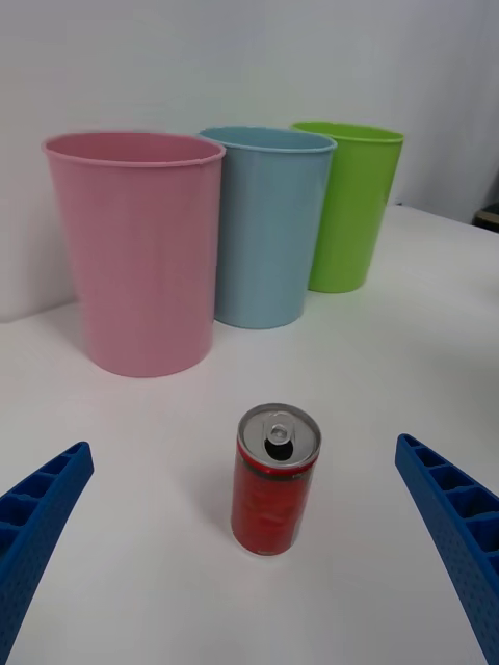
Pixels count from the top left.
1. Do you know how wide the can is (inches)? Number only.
1.9
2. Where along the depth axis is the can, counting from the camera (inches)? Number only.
9.5
